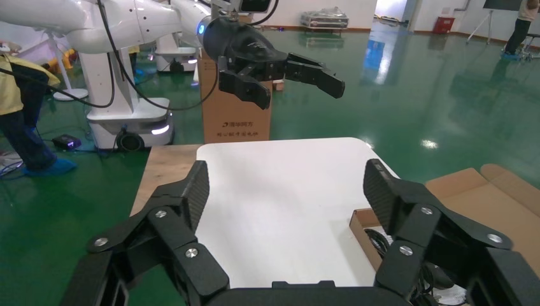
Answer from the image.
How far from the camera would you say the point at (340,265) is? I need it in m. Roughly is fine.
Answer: ~0.52 meters
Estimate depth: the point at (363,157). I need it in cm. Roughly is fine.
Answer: ~81 centimeters
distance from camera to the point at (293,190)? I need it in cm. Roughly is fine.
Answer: ~69 centimeters
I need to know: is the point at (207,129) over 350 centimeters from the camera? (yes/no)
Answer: no
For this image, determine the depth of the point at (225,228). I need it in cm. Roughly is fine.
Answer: ~60 centimeters
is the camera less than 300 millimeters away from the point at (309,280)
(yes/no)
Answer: no
